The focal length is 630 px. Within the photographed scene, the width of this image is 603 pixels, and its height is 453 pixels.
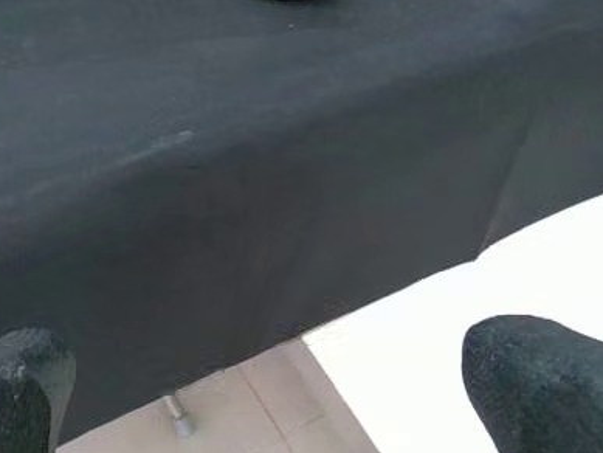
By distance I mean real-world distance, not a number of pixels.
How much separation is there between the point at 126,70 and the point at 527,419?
0.553 ft

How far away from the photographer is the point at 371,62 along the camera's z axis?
0.233m

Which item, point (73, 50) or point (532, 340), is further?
point (73, 50)

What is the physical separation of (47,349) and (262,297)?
174mm

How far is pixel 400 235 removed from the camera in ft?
0.946

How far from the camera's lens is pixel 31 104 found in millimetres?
190

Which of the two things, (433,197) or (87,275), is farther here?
(433,197)

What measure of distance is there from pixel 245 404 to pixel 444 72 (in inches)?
29.34

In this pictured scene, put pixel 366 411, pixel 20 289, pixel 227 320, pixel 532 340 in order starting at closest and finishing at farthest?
pixel 532 340, pixel 20 289, pixel 227 320, pixel 366 411

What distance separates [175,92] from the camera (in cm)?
20.6

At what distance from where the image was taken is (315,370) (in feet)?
2.979

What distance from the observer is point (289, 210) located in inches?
9.14

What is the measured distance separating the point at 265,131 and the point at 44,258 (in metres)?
0.080

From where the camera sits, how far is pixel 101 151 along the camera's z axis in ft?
0.609

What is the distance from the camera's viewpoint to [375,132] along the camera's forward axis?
234 millimetres

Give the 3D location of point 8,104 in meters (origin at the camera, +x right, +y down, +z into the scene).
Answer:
(-0.089, -0.037, 0.188)

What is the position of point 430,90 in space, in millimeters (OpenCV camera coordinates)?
(45, -48, 237)

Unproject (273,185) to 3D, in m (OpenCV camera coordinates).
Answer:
(-0.010, -0.014, 0.220)

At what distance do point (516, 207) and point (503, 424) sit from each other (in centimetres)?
25.5

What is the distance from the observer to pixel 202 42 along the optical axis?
22.3 centimetres

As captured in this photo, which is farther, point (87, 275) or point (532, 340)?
point (87, 275)

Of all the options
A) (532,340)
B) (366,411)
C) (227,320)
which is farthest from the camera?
(366,411)

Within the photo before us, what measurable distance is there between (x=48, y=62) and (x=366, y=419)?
2.415ft
